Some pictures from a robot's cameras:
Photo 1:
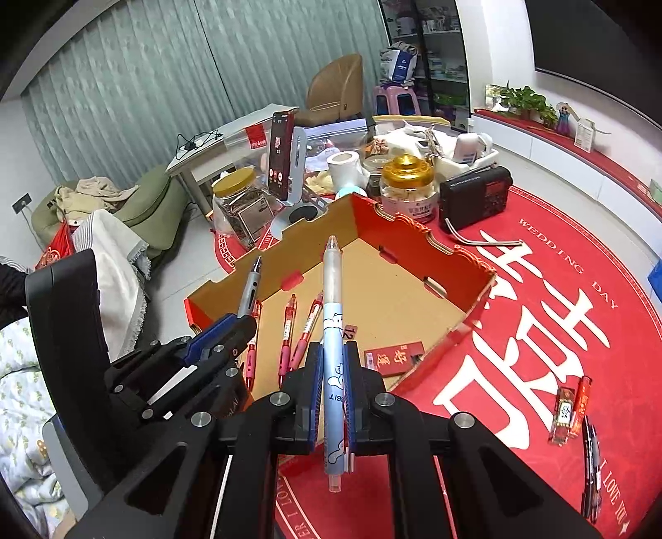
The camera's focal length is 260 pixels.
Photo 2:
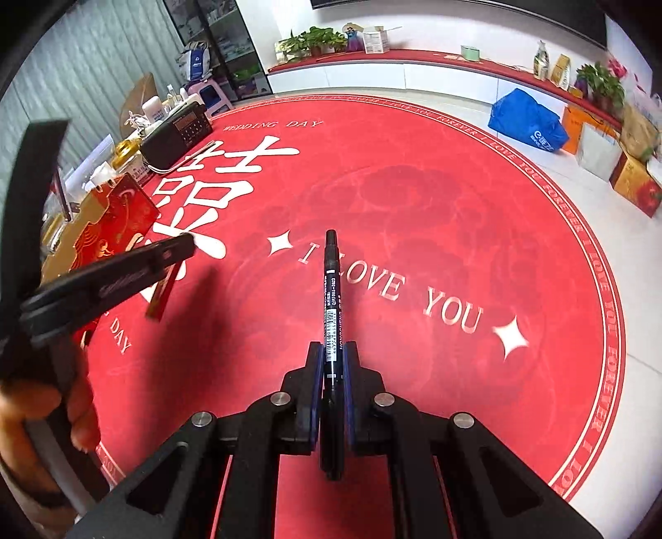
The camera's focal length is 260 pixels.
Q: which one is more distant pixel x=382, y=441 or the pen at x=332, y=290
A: pen at x=332, y=290
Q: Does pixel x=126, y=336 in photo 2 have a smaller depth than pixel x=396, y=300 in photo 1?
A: Yes.
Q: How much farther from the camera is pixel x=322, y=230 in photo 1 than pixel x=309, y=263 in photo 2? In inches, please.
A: 7.2
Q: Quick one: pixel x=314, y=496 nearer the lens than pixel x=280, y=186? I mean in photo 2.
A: Yes.
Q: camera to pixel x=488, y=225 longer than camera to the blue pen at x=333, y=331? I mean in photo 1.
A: Yes.
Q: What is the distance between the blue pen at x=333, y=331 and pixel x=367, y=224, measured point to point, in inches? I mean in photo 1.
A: 11.4
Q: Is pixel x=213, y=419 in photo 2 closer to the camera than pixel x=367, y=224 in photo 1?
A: Yes.
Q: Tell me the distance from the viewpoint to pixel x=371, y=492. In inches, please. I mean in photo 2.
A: 4.3
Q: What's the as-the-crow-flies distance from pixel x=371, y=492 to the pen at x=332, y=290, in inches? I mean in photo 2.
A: 4.8
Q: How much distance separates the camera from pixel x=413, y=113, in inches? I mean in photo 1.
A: 73.5
